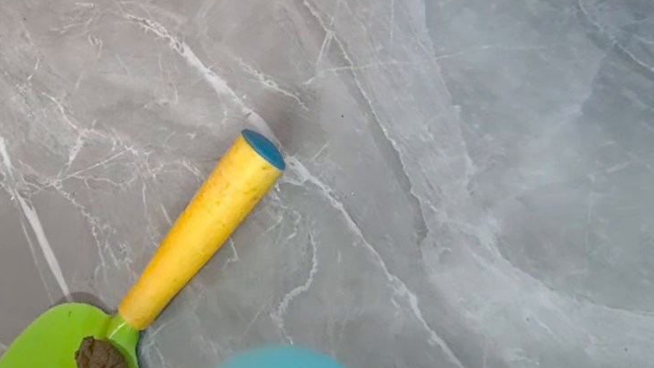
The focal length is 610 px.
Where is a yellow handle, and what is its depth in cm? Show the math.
Location: (250, 167)
Endpoints: (129, 324), (270, 142)
Size in pixels = √((270 − 129)² + (324 − 142)²) = 230 px
Actual size ≈ 10.3 cm
Distance from the camera = focal length × actual size ÷ size in pixels = 610 × 10.3 ÷ 230 = 27.3 cm
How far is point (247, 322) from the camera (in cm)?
28.3
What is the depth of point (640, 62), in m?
0.272
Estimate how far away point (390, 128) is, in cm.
29.3
